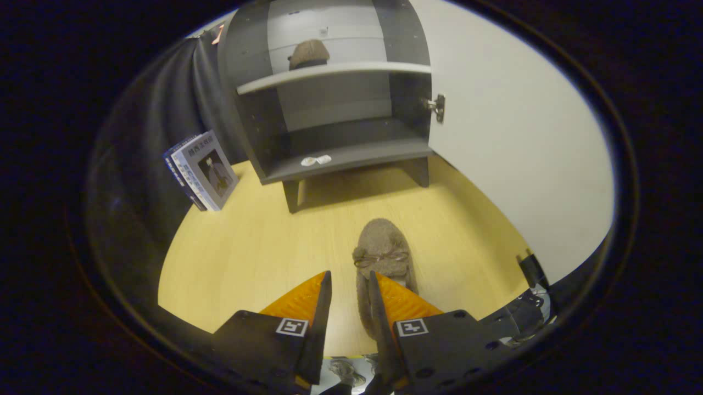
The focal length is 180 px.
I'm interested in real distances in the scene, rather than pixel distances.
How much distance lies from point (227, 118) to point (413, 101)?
765 millimetres

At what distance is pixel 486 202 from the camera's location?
371 mm

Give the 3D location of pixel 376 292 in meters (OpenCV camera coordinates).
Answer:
(0.013, 0.068, 0.108)

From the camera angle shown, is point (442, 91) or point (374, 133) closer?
point (442, 91)

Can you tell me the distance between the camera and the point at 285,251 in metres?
0.322

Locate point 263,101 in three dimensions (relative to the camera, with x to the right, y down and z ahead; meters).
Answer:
(-0.206, -0.264, 0.296)

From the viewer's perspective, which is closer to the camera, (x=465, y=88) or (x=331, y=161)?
(x=465, y=88)

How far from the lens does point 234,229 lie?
37.7 cm

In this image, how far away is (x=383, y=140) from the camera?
38.9 cm

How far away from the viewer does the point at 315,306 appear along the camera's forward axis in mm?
89

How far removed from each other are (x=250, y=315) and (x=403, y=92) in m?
0.556

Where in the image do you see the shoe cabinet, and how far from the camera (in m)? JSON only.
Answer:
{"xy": [335, 159], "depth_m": 0.334}

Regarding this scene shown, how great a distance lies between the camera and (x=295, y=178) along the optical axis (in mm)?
315

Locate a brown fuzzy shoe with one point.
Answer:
[383,249]

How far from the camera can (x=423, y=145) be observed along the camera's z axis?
1.174 feet

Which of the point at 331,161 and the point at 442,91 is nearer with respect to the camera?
the point at 442,91

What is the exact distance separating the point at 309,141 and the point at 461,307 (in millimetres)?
526

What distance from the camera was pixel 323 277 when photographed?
131 mm

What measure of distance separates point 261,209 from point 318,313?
41.5 centimetres
